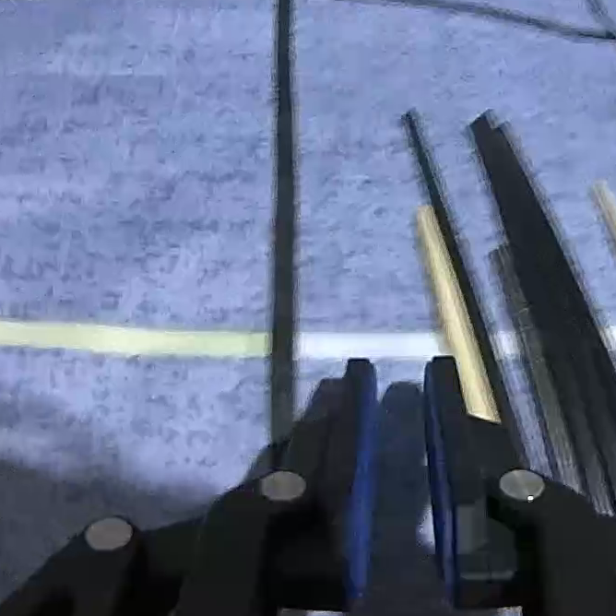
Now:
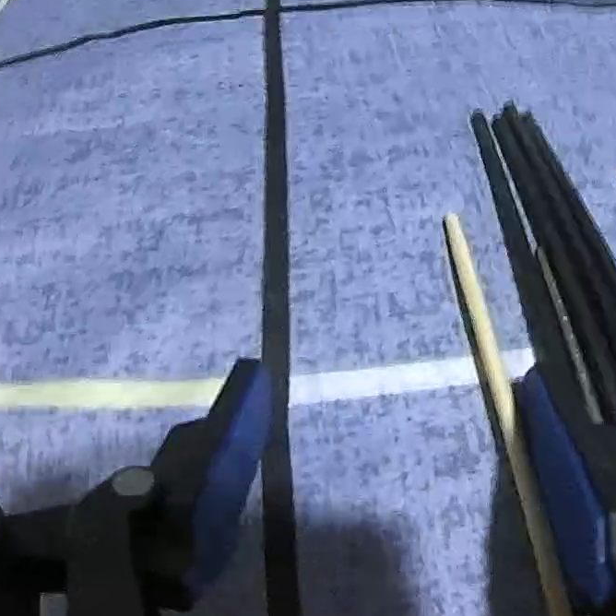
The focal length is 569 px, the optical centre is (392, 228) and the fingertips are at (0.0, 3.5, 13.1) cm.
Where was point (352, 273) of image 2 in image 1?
[356, 246]
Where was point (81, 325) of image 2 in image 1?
[88, 268]
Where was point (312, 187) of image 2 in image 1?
[320, 162]
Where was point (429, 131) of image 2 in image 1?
[428, 127]
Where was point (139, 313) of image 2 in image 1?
[151, 262]
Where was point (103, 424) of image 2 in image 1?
[111, 369]
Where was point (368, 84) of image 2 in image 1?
[373, 73]
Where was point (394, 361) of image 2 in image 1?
[394, 329]
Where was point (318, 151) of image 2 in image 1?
[327, 129]
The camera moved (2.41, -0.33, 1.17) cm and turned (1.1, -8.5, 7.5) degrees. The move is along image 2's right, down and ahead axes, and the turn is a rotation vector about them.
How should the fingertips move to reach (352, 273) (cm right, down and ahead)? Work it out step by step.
Match in image 1: (356, 246)
Lens distortion: small
With the camera's turn undone = (356, 246) rotated by (-1.1, 8.5, -7.5) degrees = (444, 256)
Disparity in x = 444 − 352 = 92 px
Pixels from centre = 444 − 392 = 52 px
Depth = (focal length × move right − pixels from centre × move ahead) ÷ disparity = (569 × 2.41 − 52 × 1.17) ÷ 92 = (1371.29 − 60.84) ÷ 92 = 1310.45 ÷ 92 = 14.2 cm
Right of the camera = (x − centre x) × depth ÷ focal length = (352 − 392) × 14.2 ÷ 569 = -1.0 cm
Down from the camera = (y − centre y) × depth ÷ focal length = (273 − 228) × 14.2 ÷ 569 = 1.1 cm
Offset = (right, down, depth) − fingertips = (-1.0, 1.1, 14.2) − (0.0, 3.5, 13.1) = (-1.0, -2.4, 1.1) cm
Between the fingers? no
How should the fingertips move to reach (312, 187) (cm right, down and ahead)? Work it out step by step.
Match in image 1: (320, 162)
Lens distortion: small
With the camera's turn undone = (320, 162) rotated by (-1.1, 8.5, -7.5) degrees = (397, 178)
Disparity in x = 397 − 312 = 85 px
Pixels from centre = 397 − 392 = 5 px
Depth = (focal length × move right − pixels from centre × move ahead) ÷ disparity = (569 × 2.41 − 5 × 1.17) ÷ 85 = (1371.29 − 5.85) ÷ 85 = 1365.44 ÷ 85 = 16.1 cm
Right of the camera = (x − centre x) × depth ÷ focal length = (312 − 392) × 16.1 ÷ 569 = -2.3 cm
Down from the camera = (y − centre y) × depth ÷ focal length = (187 − 228) × 16.1 ÷ 569 = -1.2 cm
Offset = (right, down, depth) − fingertips = (-2.3, -1.2, 16.1) − (0.0, 3.5, 13.1) = (-2.3, -4.7, 3.0) cm
Between the fingers? no
